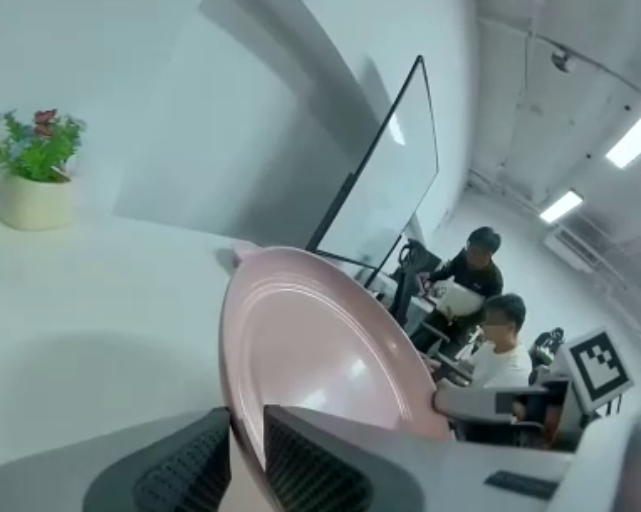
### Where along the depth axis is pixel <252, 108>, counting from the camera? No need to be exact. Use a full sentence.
Measured from the camera, pixel <252, 108> is 81 cm away.

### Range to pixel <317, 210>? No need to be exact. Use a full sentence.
From the viewpoint of this photo, pixel <317, 210> is 150 cm away.

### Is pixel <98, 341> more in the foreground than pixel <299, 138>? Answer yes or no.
yes

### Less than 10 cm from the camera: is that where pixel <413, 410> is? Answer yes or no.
no

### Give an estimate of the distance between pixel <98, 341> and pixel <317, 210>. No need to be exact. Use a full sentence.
In the real scene, pixel <98, 341> and pixel <317, 210> are separated by 138 cm, point to point.

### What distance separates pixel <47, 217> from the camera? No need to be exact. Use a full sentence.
In camera coordinates, pixel <47, 217> has a depth of 24 cm.

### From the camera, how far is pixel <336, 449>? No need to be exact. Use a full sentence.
Pixel <336, 449> appears at a camera distance of 7 cm.

